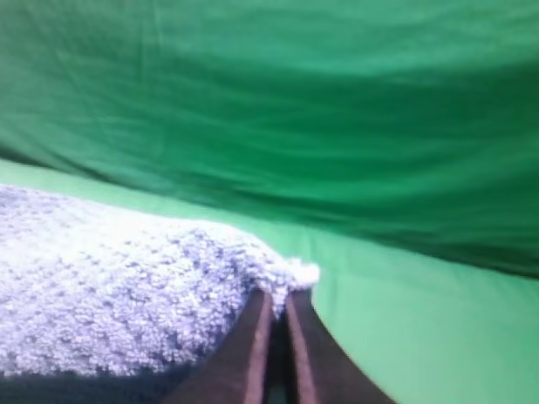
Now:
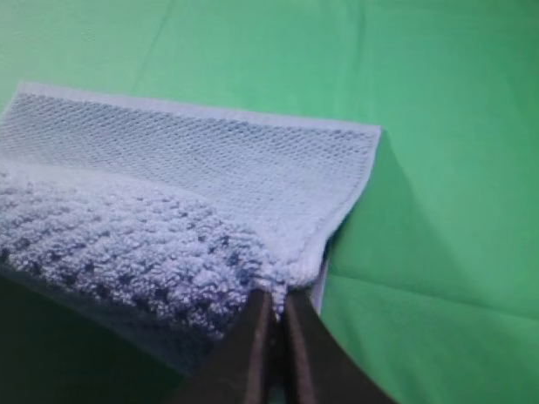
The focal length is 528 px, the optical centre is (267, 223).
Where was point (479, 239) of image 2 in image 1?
out of view
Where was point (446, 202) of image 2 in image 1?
out of view
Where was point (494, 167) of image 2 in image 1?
out of view
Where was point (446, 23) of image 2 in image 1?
[402, 323]
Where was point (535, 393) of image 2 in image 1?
out of view
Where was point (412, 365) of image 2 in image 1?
out of view
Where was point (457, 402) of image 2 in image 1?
out of view
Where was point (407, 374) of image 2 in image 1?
out of view
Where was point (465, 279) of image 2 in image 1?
out of view
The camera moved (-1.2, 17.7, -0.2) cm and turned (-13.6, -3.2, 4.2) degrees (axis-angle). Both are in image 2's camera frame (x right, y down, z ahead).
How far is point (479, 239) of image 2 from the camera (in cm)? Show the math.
Match in image 1: out of view, so can't triangulate
Estimated depth: about 45.9 cm
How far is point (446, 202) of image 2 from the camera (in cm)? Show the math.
Match in image 1: out of view, so can't triangulate
Estimated depth: about 47.9 cm
